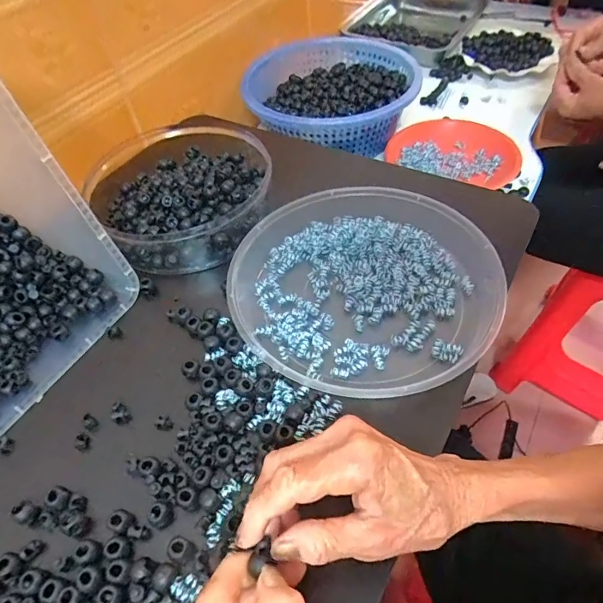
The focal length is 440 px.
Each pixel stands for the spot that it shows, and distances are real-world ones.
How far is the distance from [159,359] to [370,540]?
0.889ft

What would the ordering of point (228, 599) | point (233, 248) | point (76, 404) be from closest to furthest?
point (228, 599)
point (76, 404)
point (233, 248)

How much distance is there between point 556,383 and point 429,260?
79.7 centimetres

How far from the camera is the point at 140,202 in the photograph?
0.482 m

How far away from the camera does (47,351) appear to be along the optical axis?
390 mm

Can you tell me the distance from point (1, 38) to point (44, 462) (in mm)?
403

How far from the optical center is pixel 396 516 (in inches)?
9.30

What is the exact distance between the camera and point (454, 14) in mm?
1038

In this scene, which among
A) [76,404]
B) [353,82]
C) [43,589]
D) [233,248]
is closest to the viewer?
[43,589]

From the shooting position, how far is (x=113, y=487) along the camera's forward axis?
363 mm

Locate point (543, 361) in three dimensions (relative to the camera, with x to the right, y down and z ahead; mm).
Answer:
(565, 141, 1023)

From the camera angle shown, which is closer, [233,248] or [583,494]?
[583,494]

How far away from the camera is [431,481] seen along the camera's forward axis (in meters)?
0.251

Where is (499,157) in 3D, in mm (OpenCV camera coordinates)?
(304, -221, 672)

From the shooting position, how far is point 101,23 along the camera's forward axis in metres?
0.512

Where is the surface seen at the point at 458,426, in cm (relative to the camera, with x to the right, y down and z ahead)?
(37.3, 29.8, 104.2)

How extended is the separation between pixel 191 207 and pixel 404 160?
14.88 inches

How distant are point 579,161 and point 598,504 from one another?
715 mm

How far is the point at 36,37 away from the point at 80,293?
0.270 metres

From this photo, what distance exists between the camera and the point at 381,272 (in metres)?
0.415

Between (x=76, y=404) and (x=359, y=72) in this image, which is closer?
(x=76, y=404)

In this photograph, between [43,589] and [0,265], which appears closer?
[43,589]

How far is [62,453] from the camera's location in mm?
363
